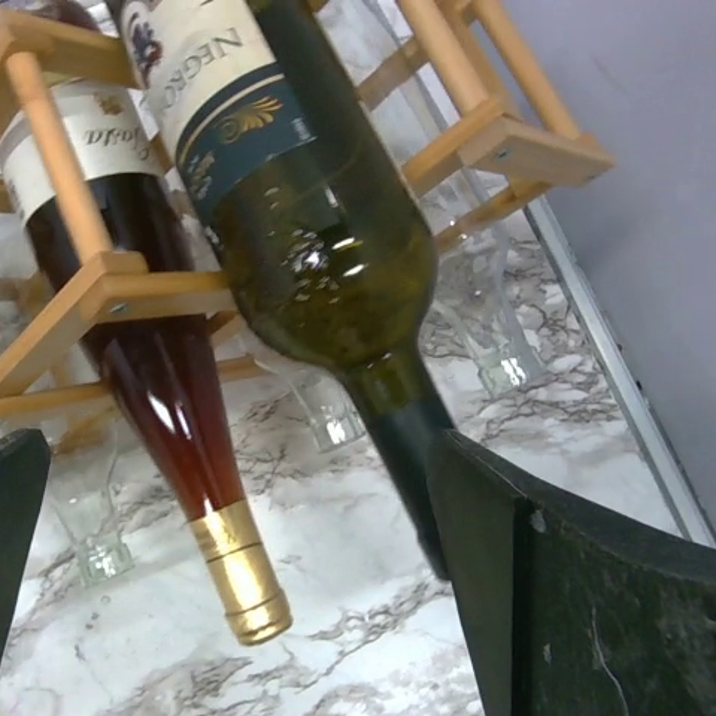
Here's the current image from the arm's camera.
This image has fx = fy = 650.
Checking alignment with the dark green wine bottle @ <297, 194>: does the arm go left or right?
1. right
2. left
1
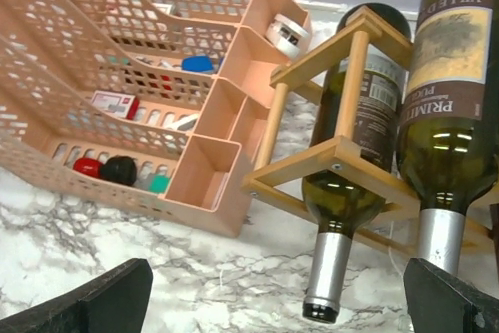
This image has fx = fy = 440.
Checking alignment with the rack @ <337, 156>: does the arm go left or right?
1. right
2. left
1
